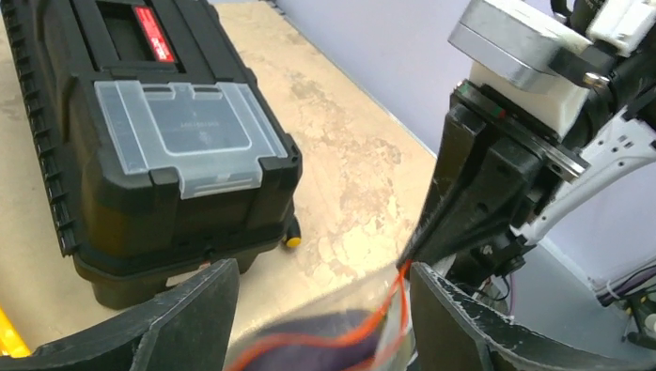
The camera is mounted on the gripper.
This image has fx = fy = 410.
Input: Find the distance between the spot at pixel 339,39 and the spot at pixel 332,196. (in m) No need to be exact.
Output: 0.50 m
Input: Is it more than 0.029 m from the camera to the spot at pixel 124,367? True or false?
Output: True
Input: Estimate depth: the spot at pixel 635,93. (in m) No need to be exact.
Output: 0.23 m
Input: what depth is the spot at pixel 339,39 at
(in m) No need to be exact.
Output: 1.00 m
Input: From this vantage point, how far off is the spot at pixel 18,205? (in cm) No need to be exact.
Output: 46 cm
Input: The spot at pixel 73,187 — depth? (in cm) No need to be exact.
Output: 36 cm
